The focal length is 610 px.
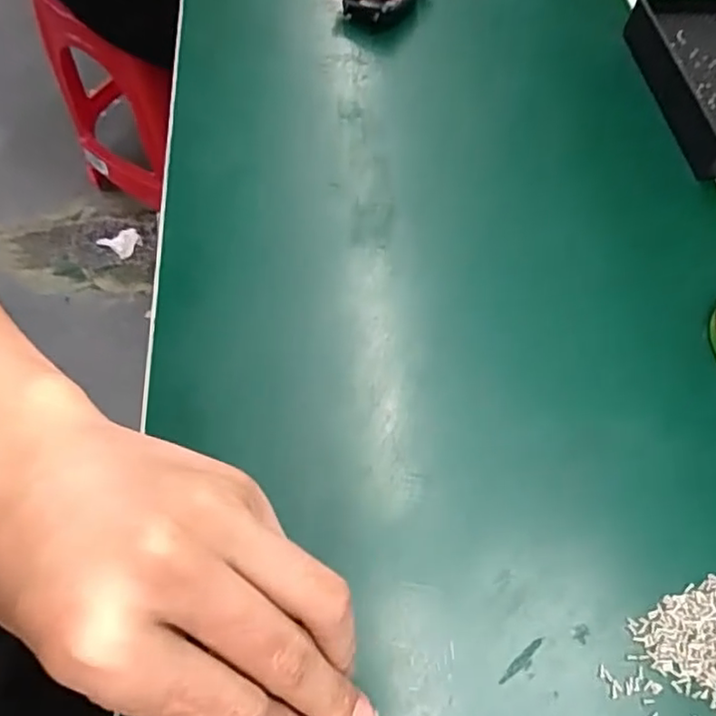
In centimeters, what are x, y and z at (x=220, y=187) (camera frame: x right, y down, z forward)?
(-7.0, -8.8, 33.0)

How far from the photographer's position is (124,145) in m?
1.394

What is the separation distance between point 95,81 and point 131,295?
455 millimetres

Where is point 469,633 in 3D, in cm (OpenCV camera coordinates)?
(4.1, 10.1, 21.3)

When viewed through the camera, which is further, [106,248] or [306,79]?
[106,248]

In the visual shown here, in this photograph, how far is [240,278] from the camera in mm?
295

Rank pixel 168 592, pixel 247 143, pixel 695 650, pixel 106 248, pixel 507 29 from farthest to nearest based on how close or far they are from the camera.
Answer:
pixel 106 248 > pixel 507 29 > pixel 247 143 > pixel 695 650 > pixel 168 592

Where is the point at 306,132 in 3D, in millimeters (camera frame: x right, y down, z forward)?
(-26, -122, 344)

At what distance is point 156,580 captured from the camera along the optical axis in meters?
0.145

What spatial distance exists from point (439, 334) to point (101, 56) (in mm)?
910

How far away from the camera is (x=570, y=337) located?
28.3 cm

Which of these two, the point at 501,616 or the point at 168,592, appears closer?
the point at 168,592

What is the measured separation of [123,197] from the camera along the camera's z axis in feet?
4.275

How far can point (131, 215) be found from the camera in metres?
1.279

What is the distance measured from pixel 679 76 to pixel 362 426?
0.291 meters

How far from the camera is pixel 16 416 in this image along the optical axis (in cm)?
19.8

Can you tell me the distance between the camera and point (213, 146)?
1.149 ft

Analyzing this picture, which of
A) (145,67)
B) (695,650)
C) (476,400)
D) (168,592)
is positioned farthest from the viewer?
(145,67)

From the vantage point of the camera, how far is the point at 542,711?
19.8 cm

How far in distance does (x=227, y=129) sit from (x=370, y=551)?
0.250 meters

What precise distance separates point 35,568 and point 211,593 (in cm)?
4.3

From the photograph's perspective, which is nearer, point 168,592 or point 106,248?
point 168,592

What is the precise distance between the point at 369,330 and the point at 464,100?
0.176m
